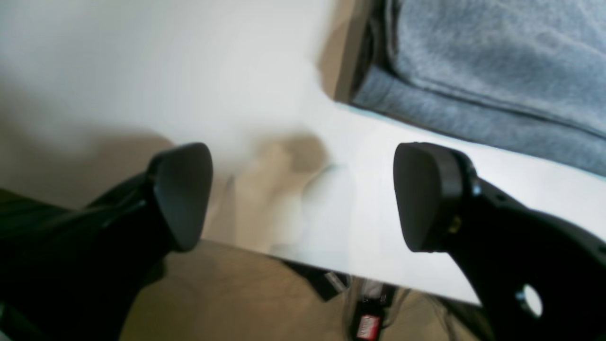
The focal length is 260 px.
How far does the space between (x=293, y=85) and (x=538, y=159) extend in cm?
16.8

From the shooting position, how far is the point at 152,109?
14.5 cm

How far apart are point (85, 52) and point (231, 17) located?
0.267 feet

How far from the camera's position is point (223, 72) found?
5.78 inches

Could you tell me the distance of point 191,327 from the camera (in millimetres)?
868

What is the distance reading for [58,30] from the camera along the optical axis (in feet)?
0.45

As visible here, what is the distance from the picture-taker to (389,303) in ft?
2.65

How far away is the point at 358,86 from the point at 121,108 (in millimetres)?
132

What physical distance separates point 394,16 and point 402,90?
0.113ft

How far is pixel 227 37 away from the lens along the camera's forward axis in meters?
0.15

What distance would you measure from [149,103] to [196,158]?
0.08 metres

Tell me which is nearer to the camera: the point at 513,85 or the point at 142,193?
the point at 142,193

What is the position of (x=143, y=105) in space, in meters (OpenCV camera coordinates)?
(-0.093, -0.038, 0.144)

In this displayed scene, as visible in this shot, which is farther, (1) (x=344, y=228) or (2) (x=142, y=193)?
(1) (x=344, y=228)

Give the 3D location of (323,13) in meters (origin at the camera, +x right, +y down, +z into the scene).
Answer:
(0.009, -0.091, 0.146)

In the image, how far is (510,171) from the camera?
6.67 inches

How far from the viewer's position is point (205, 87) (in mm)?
147

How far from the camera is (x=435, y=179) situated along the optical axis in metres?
0.07

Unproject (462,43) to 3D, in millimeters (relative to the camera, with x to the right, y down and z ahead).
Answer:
(80, -68, 133)
